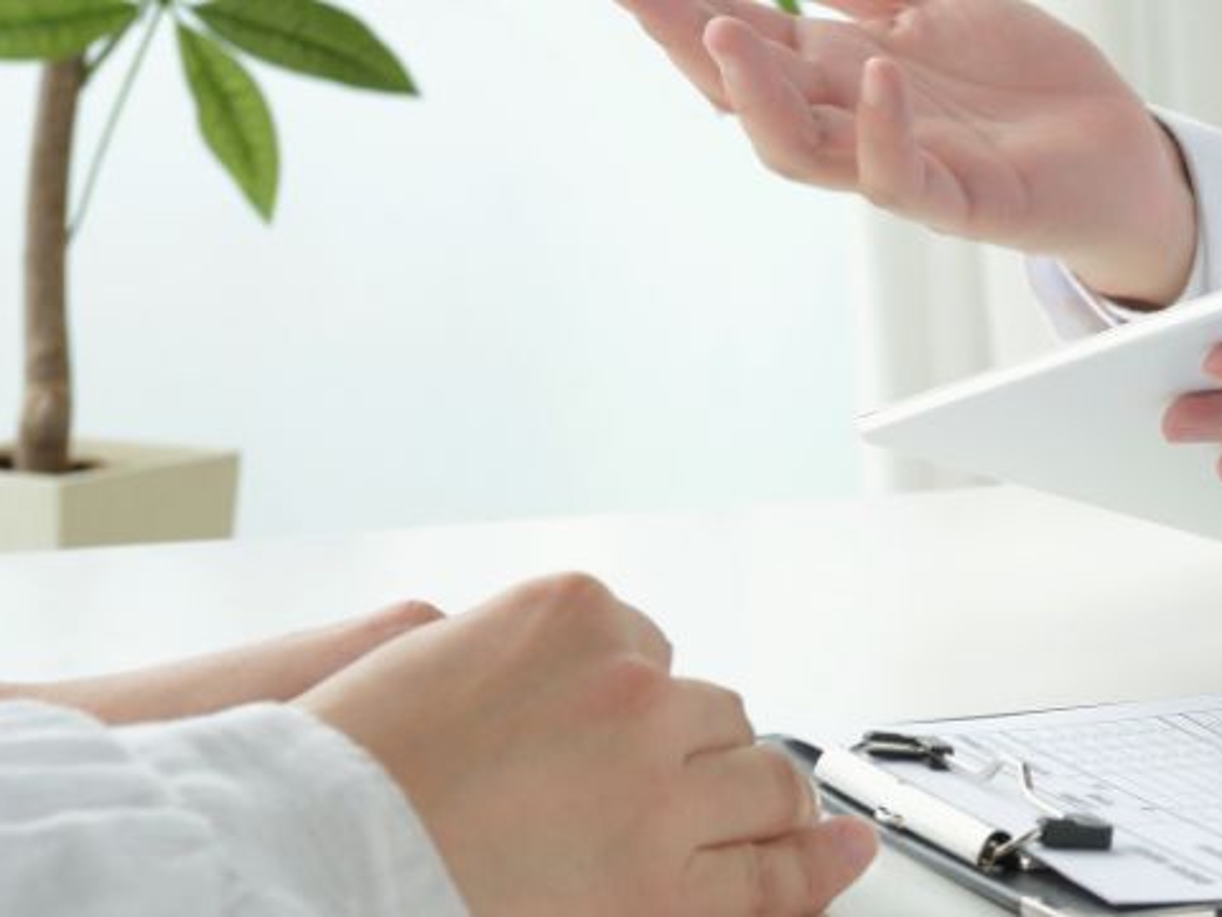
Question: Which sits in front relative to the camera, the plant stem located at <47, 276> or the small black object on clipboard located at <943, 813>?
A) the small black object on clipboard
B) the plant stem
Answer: A

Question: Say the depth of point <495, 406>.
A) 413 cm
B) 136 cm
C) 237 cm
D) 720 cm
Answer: C

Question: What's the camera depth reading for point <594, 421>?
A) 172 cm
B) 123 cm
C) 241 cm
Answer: C

